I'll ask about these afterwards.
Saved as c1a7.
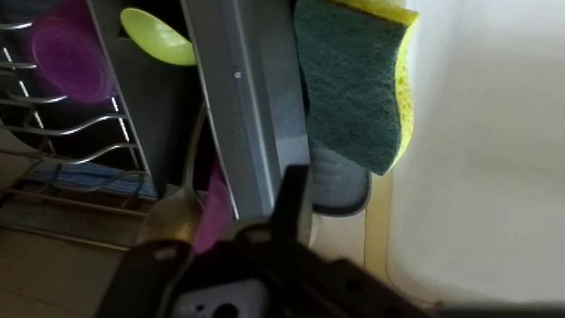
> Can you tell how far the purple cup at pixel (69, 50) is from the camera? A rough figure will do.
Depth: 30 cm.
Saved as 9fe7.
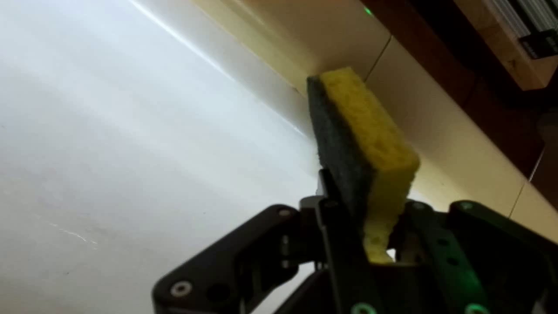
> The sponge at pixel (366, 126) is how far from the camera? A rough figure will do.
Approximately 11 cm.
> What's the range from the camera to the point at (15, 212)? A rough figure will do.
Roughly 27 cm.
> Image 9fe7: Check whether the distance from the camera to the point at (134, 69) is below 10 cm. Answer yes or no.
No.
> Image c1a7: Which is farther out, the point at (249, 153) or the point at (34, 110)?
The point at (34, 110) is further.
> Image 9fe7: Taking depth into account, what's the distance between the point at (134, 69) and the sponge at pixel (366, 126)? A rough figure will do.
Straight line: 24 cm.
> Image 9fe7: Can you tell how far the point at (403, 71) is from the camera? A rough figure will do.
Close to 19 cm.
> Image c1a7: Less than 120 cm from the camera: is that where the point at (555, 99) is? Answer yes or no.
Yes.
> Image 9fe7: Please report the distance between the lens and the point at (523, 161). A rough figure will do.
About 168 cm.
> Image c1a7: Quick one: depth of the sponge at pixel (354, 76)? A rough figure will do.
The sponge at pixel (354, 76) sits about 31 cm away.
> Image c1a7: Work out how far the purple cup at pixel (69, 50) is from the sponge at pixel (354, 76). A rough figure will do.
Looks like 16 cm.
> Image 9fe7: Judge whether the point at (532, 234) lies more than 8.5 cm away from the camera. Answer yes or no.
Yes.
